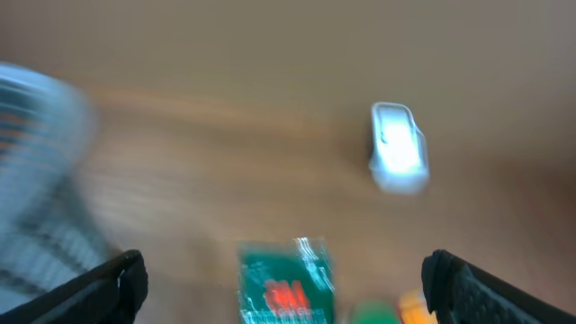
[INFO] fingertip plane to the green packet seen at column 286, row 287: 0.225 meters.
